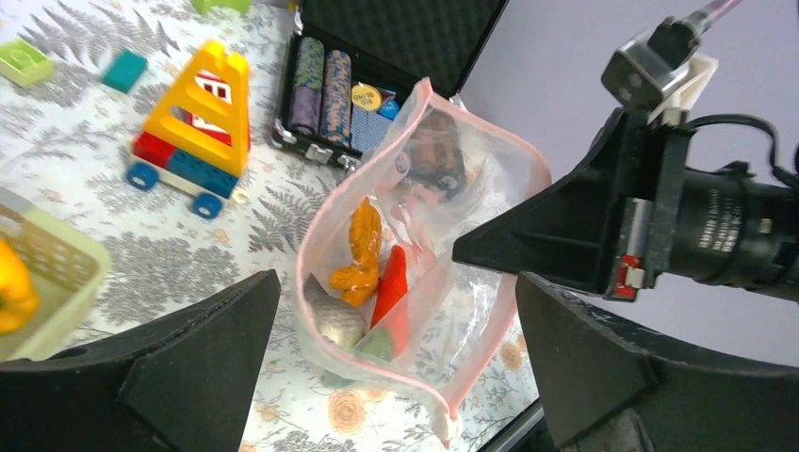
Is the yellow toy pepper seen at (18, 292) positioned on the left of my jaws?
yes

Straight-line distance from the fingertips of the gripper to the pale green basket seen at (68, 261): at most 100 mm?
no

